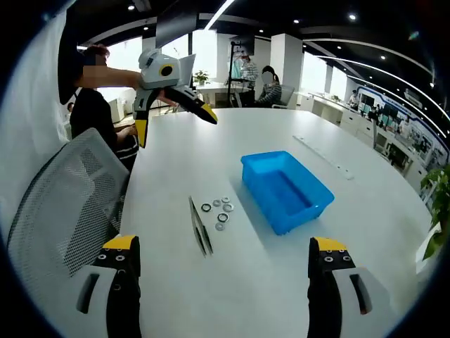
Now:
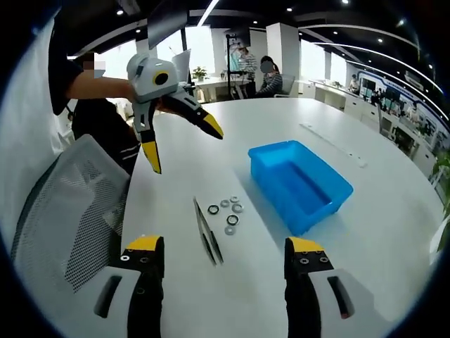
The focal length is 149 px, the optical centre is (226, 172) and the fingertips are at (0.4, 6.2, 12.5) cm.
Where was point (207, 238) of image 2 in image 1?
[200, 232]
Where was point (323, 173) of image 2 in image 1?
[308, 183]
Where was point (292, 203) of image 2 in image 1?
[277, 206]
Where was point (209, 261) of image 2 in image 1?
[200, 252]
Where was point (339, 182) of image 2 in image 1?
[322, 190]
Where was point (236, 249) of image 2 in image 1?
[225, 243]
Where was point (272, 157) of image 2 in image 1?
[263, 165]
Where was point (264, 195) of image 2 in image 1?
[253, 198]
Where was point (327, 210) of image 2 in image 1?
[308, 214]
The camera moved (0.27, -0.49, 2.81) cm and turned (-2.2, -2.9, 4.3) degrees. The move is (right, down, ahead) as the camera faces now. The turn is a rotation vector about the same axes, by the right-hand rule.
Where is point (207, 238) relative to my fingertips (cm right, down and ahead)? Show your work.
Match in image 1: (200, 232)
Lens distortion: too large to triangulate
Estimated depth ~ 19.1 cm
Right of the camera ~ -2.5 cm
Down from the camera ~ 9.2 cm
Offset = (right, down, depth) - fingertips = (-2.5, 9.2, 19.1) - (0.4, 6.2, 12.5) = (-2.9, 3.0, 6.6) cm
Would closing now pinch that exact spot? no
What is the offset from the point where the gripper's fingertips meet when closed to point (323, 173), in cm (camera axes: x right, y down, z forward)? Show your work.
Match in image 1: (308, 183)
Lens distortion: too large to triangulate
Estimated depth ~ 22.9 cm
Right of the camera ~ 17.8 cm
Down from the camera ~ 0.3 cm
Offset = (right, down, depth) - fingertips = (17.8, 0.3, 22.9) - (0.4, 6.2, 12.5) = (17.4, -5.9, 10.4) cm
Would closing now pinch that exact spot? no
